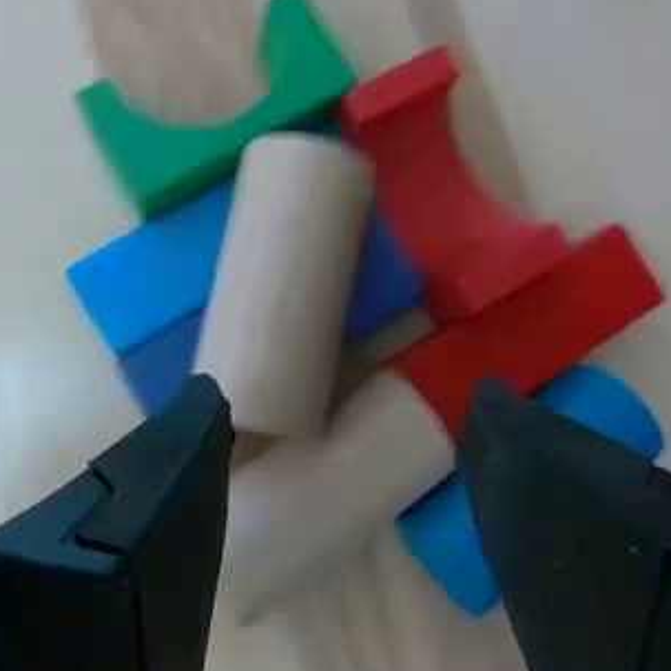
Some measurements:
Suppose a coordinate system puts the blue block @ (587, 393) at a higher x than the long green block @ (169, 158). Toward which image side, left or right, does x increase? right
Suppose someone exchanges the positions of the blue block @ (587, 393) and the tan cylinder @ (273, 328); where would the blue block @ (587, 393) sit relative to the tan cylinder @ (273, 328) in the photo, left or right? left
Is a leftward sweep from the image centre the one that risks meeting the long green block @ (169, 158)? yes
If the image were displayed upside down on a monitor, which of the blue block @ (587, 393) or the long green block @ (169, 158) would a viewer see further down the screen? the long green block
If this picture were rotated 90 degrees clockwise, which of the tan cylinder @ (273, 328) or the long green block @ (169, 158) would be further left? the tan cylinder
